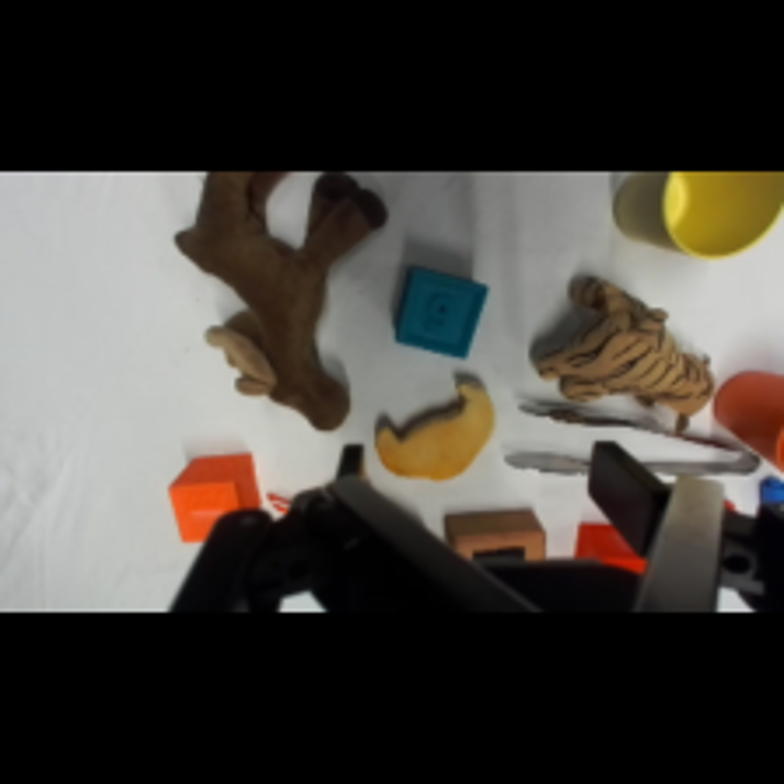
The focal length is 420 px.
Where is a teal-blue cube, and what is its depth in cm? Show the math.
Pixel: (439, 313)
Opposite edges: (404, 305), (479, 323)
Span in the image = √((479 − 404)² + (323 − 305)²) = 77 px
Real span ≈ 5.7 cm
Depth = focal length × real span ÷ span in the image = 420 × 5.7 ÷ 77 = 31.1 cm
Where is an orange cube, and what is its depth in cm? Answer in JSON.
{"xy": [208, 491], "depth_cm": 35.2}
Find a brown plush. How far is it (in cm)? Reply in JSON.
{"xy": [631, 351], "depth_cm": 30.4}
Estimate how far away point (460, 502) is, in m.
0.420
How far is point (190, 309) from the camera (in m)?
0.357
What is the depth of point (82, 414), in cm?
38.3
